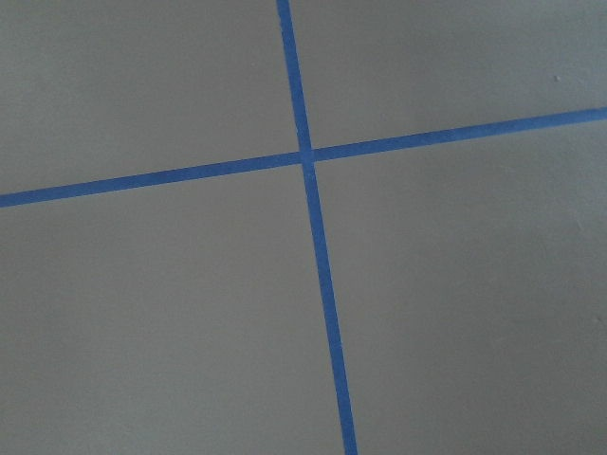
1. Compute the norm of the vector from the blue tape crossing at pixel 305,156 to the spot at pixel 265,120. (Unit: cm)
4.3 centimeters
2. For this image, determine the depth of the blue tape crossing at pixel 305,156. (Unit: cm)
34.8 centimeters
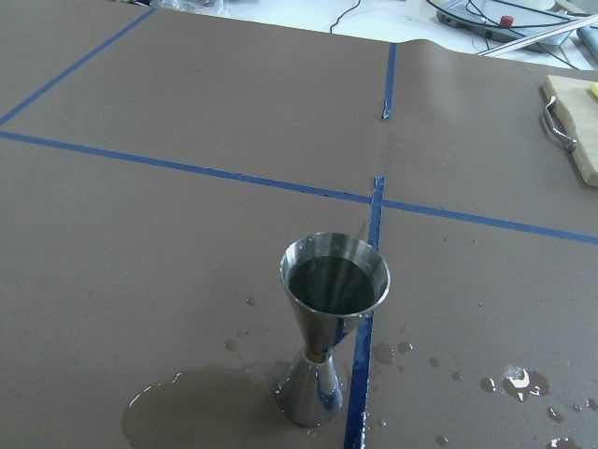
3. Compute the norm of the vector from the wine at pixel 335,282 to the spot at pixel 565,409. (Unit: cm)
18.6 centimeters
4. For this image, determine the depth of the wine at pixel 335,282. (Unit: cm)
20.6 centimeters
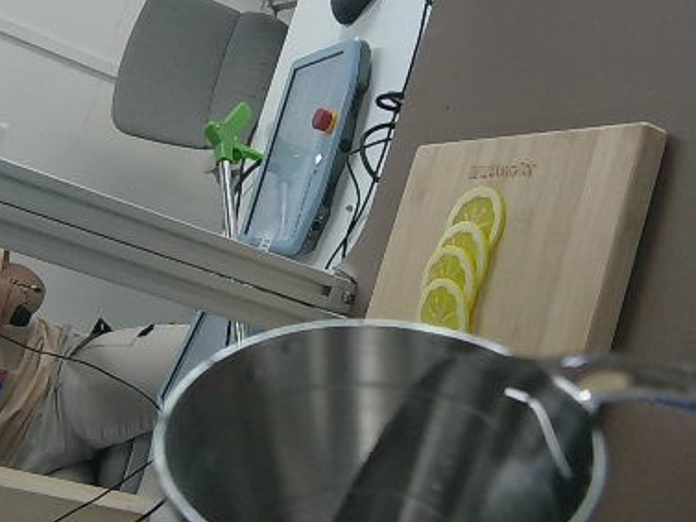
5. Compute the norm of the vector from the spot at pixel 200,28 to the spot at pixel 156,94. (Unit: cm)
23.5 centimeters
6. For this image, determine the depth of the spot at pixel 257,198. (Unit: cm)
124.6 centimeters
